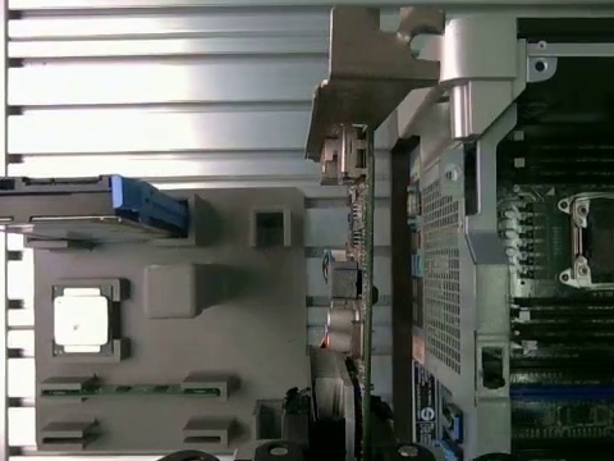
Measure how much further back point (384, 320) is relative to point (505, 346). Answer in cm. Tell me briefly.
by 16.7 centimeters
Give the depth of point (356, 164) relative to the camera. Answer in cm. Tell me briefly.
Close to 13.8 centimeters.
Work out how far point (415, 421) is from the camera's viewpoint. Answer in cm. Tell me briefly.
38.1 centimeters or so.
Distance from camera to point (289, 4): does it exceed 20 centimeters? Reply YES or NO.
YES
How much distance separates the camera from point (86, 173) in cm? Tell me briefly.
Estimated at 41.8 centimeters.
